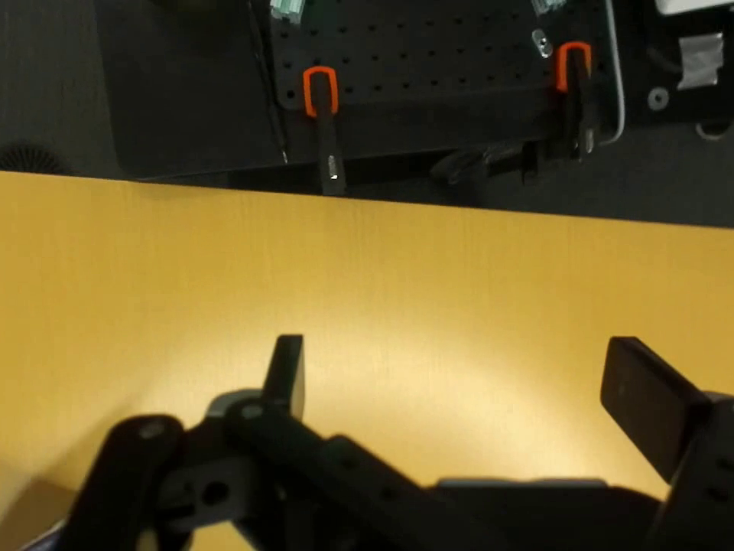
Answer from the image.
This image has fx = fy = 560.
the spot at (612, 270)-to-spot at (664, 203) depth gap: 37 inches.
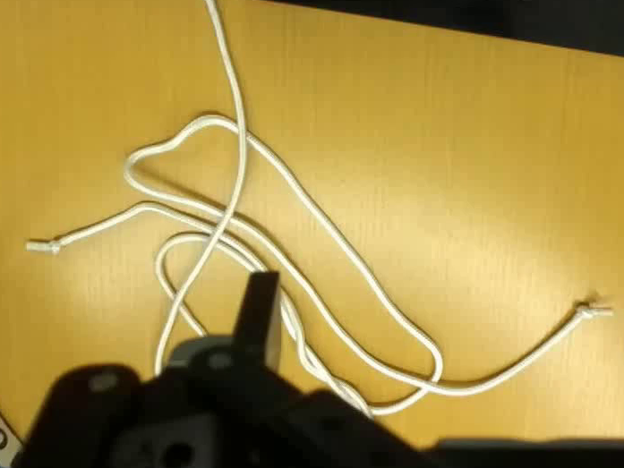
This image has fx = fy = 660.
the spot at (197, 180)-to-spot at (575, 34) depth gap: 30 inches.
